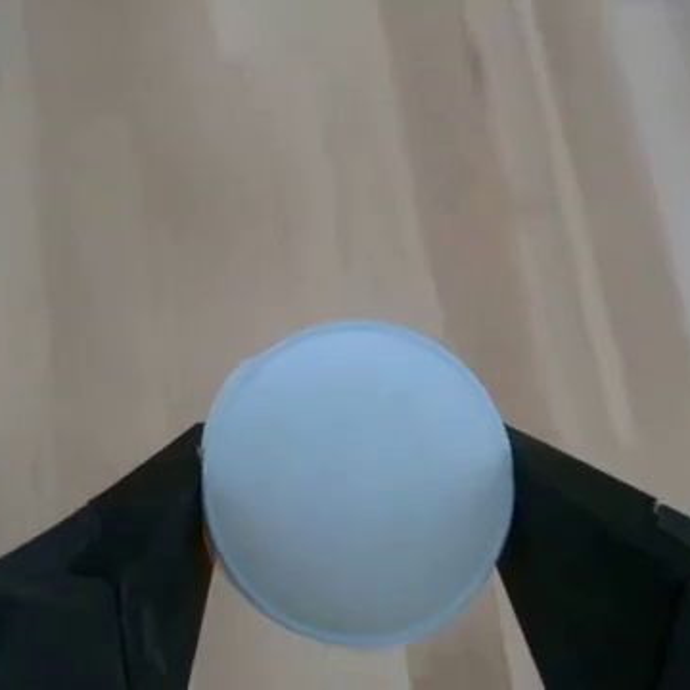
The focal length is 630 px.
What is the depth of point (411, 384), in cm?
9.2
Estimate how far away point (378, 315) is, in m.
0.31
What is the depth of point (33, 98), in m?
0.30
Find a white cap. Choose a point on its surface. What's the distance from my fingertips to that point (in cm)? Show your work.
Where the fingertips would meet: pixel (347, 449), depth ≈ 10.9 cm
White cap: pixel (359, 495), depth ≈ 8.8 cm
Ahead = object depth − fingertip depth = 8.8 − 10.9 = -2.1 cm
Right of the fingertips ≈ 0.0 cm
Down from the fingertips ≈ 0.3 cm
Distance = √(ahead² + right² + down²) = √((-2.1)² + 0.0² + 0.3²) = 2.1 cm
